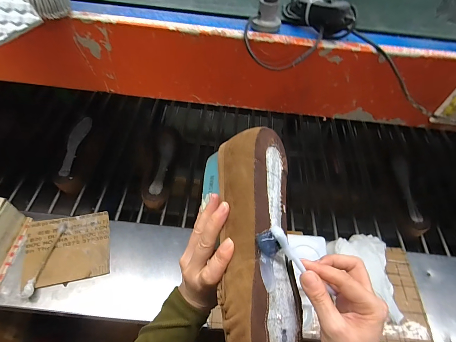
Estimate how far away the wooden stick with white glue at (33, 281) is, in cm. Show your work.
Edges: (66, 225), (23, 298)
Actual size ≈ 20.1 cm
Size in the image = sqrt((66 - 23)^2 + (298 - 225)^2) = 85 px
Focal length ≈ 260 px
Depth = focal length * actual size / size in the image = 260 * 20.1 / 85 = 61.5 cm
